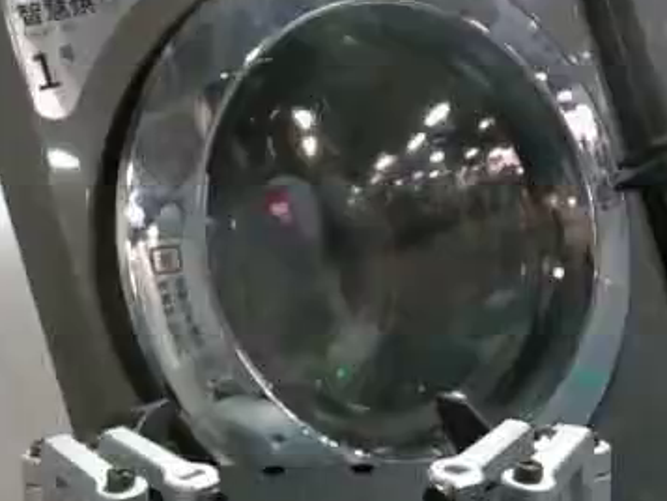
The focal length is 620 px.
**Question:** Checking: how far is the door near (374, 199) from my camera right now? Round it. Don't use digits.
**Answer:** sixty-two centimetres

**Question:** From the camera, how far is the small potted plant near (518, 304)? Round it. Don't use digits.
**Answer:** not in view

